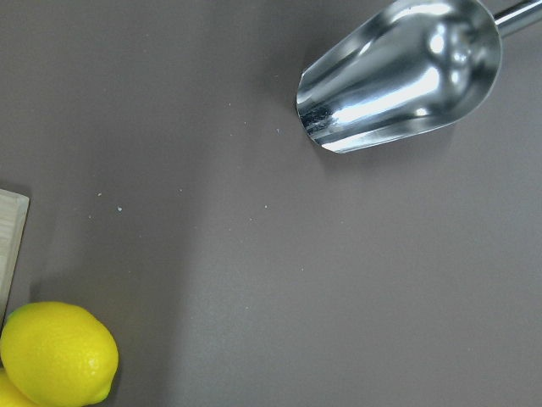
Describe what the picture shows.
Seen from above, a grey surface with a few tiny specks holds a silver scoop at the upper right, a yellow lemon with part of another yellow item at the lower left, and the edge of a pale, wood-like object at the left.

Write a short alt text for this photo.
A shiny scoop and bright yellow lemons lie on a plain dark grey surface.

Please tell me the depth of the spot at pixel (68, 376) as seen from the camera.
27.2 centimetres

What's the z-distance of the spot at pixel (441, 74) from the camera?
29.9 centimetres

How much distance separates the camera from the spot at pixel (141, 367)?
33.4 centimetres

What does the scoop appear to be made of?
Shiny metal, likely stainless steel

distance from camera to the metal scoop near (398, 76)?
30.2 centimetres

